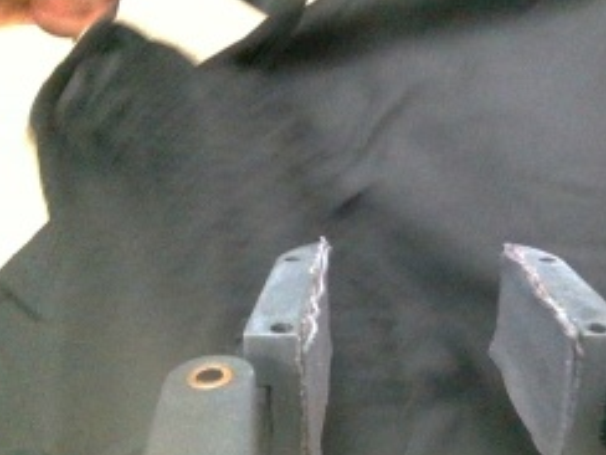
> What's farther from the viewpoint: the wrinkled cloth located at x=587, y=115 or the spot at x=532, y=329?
The wrinkled cloth located at x=587, y=115
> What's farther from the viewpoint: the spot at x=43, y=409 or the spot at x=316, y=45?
The spot at x=316, y=45
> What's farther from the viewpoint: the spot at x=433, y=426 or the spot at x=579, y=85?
The spot at x=579, y=85
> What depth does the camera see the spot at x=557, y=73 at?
21.7 cm
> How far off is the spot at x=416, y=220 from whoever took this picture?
19.1 cm
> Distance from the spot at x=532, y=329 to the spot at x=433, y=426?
7.2 cm
